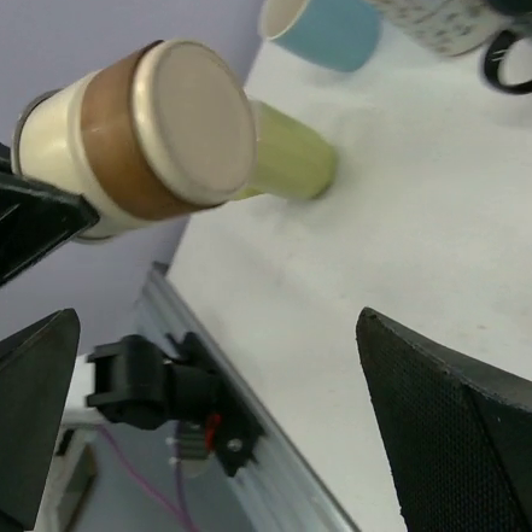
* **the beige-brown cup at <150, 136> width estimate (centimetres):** 8.8
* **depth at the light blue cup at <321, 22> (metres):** 0.446
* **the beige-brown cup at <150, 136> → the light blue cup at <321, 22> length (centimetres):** 35.0
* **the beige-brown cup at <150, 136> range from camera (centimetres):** 16.8
